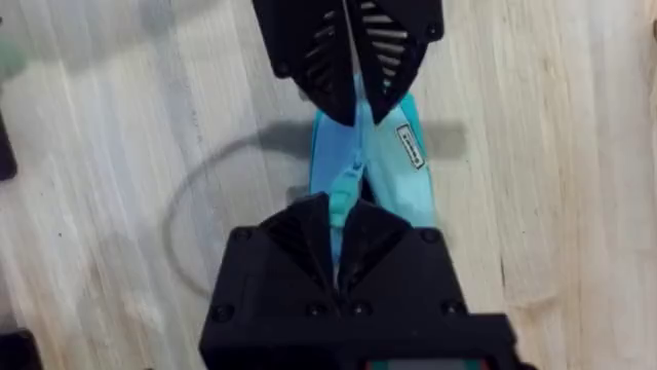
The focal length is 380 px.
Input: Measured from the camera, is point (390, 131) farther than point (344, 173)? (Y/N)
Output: Y
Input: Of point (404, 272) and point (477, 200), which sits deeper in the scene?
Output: Probably point (477, 200).
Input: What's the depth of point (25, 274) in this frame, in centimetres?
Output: Depth: 31.3 centimetres.
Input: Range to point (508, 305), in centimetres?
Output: 32.9 centimetres or so.
